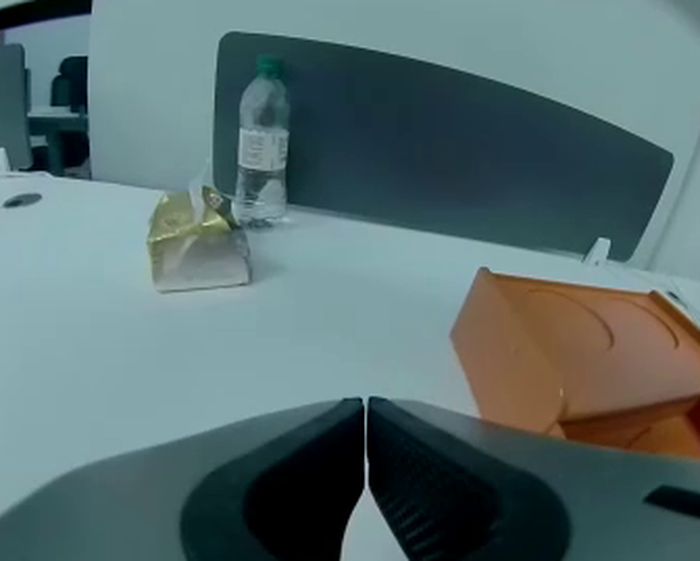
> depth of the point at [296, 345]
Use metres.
The point at [296, 345] sits about 0.274 m away.
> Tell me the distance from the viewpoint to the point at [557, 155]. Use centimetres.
Somewhere near 43.0 cm.
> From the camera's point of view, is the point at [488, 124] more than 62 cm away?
No.
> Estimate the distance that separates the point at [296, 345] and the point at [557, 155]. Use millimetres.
That's roughly 487 mm.
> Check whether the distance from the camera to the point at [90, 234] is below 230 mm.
No.
